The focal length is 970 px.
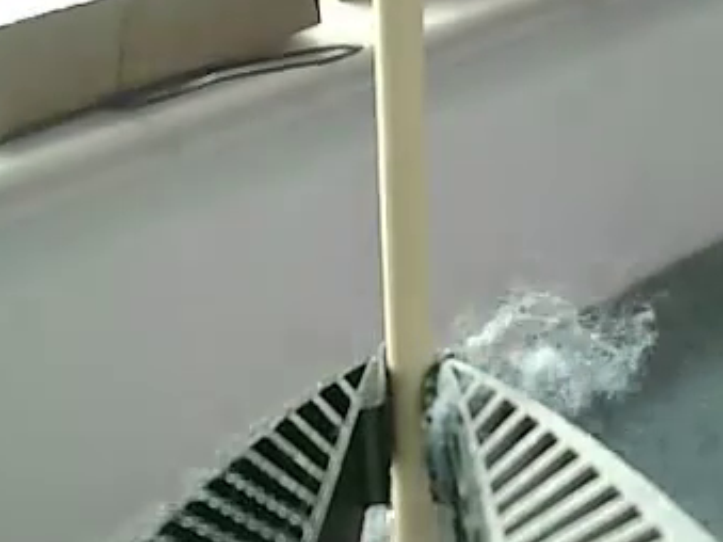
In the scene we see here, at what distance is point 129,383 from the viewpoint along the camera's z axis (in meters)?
0.588

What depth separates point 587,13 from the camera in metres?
0.615

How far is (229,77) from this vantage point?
1.710ft

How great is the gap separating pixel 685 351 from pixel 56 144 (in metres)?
0.443

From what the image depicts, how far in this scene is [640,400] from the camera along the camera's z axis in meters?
0.644

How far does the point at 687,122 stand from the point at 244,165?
1.171 feet

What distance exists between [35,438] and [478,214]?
0.306 meters

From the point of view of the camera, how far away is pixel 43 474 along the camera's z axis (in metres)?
0.588

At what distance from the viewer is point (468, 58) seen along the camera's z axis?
0.588 meters

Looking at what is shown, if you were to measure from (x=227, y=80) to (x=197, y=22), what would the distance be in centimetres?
3.6

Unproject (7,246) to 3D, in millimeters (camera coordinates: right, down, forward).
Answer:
(-179, -13, 512)

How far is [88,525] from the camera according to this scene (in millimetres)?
618

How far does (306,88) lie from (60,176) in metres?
0.136

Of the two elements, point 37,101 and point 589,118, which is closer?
point 37,101

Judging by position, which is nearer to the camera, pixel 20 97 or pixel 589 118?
pixel 20 97

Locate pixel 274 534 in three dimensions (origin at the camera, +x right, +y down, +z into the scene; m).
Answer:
(-0.009, 0.026, 0.101)

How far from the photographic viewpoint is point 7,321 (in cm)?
53.4

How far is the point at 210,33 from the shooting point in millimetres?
506

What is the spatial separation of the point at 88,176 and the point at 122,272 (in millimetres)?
67

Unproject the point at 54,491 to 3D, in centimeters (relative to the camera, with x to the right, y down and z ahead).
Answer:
(-17.9, 12.9, 59.7)
